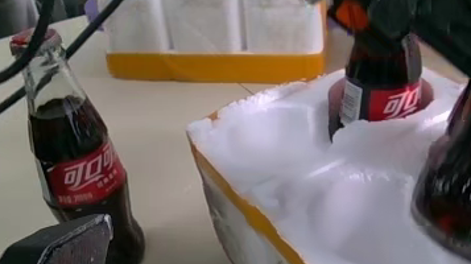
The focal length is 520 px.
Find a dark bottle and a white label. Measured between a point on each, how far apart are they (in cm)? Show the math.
Dark bottle: pixel (380, 89), depth ≈ 32.1 cm
White label: pixel (354, 95), depth ≈ 33.3 cm
Offset in the image plane ≈ 1.3 cm
Depth offset = 33.3 − 32.1 = 1.2 cm
Distance = √(offset in the image plane² + depth offset²) = √(1.3² + 1.2²) = 1.8 cm
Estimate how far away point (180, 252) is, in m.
0.383
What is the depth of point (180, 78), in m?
0.591
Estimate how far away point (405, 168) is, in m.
0.288
